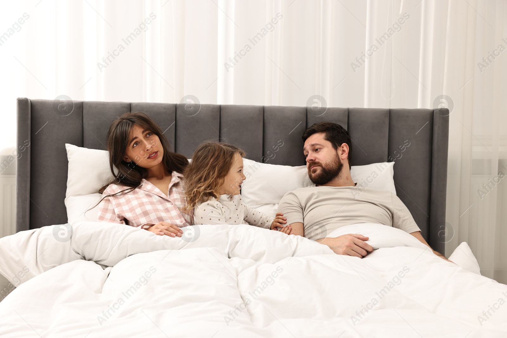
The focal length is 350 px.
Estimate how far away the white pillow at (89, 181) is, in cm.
150.2
